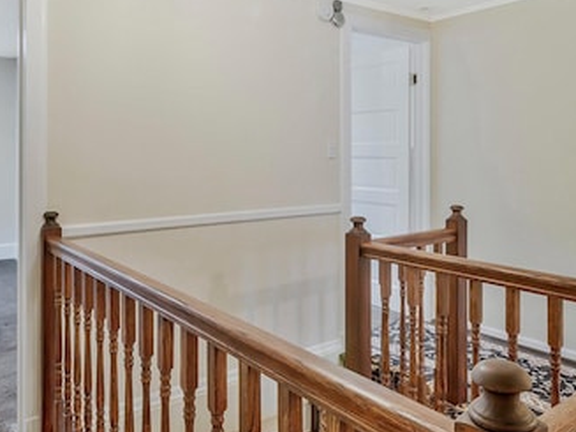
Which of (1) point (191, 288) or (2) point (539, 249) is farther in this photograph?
(2) point (539, 249)

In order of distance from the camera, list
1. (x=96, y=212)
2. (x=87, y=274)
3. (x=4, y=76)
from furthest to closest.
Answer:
(x=4, y=76)
(x=96, y=212)
(x=87, y=274)

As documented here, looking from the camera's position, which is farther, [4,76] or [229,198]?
[4,76]

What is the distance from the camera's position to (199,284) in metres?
2.74

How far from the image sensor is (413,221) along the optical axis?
3847 millimetres

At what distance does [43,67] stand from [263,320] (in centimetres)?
173

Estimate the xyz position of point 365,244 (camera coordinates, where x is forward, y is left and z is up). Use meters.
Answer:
(2.20, -0.33, -0.11)

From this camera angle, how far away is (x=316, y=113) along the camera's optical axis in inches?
124

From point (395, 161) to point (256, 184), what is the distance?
1443 mm

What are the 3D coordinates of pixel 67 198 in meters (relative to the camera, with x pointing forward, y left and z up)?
(2.30, 0.98, 0.09)

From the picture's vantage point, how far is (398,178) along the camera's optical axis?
3.90m

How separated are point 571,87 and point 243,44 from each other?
196 centimetres

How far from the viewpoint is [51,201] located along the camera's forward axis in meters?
2.26

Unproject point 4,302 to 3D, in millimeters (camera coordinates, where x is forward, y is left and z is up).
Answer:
(4411, 2379, -704)

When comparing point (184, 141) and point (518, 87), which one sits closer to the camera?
point (184, 141)

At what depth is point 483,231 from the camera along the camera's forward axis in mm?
3549

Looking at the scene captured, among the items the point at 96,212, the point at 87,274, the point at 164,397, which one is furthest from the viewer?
the point at 96,212

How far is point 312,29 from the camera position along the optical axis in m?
3.08

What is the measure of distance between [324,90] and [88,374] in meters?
2.09

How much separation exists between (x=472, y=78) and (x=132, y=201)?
2442 mm

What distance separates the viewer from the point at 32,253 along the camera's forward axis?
2.22 metres

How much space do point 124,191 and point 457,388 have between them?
1792 mm

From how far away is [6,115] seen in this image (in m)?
5.80
